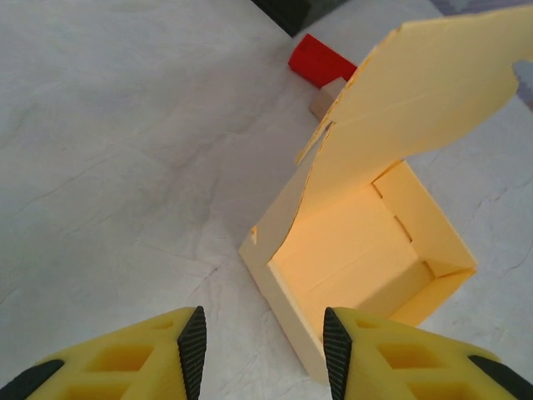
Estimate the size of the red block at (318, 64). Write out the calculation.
Actual size ≈ 4.7 cm
Endpoints: (296, 49), (337, 77)
Size in the image = √((337 − 296)² + (77 − 49)²) = 50 px
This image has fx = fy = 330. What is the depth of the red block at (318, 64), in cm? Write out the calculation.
Depth = focal length × actual size / size in the image = 330 × 4.7 / 50 = 31.0 cm
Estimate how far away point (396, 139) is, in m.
0.182
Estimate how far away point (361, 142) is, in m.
0.156
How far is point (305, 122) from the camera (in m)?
0.306
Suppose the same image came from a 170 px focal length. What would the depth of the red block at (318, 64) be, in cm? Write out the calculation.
Depth = focal length × actual size / size in the image = 170 × 4.7 / 50 = 16.0 cm
